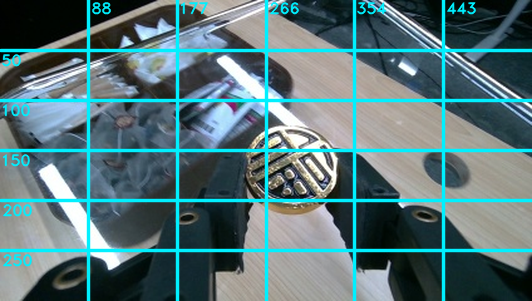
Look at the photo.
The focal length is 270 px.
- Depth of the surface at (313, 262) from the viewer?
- 24.9cm
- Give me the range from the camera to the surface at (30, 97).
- 31.0cm
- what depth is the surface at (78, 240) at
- 26.0cm
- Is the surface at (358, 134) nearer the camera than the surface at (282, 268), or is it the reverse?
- the surface at (282, 268)
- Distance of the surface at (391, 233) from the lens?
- 7.0cm
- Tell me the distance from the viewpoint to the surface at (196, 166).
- 23.9cm
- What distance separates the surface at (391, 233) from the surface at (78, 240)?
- 29.3cm
